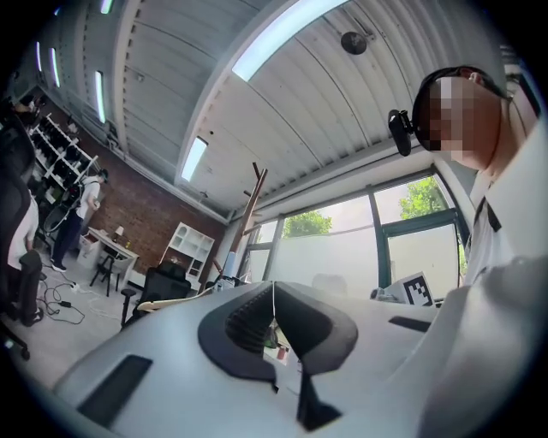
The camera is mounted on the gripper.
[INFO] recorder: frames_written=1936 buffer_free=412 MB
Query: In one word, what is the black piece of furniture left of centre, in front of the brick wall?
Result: Chair
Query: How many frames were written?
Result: The log says 1936 frames were written.
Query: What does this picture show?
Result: A fisheye view from a gripper shows a bright workshop with a corrugated ceiling, large windows, a brick wall, office chairs and a few people, one of them close by on the right wearing a head-mounted device.
Query: How far is the spot at pixel (301, 206) to the stand at (251, 204), in m? Digits only.
Result: 1.90
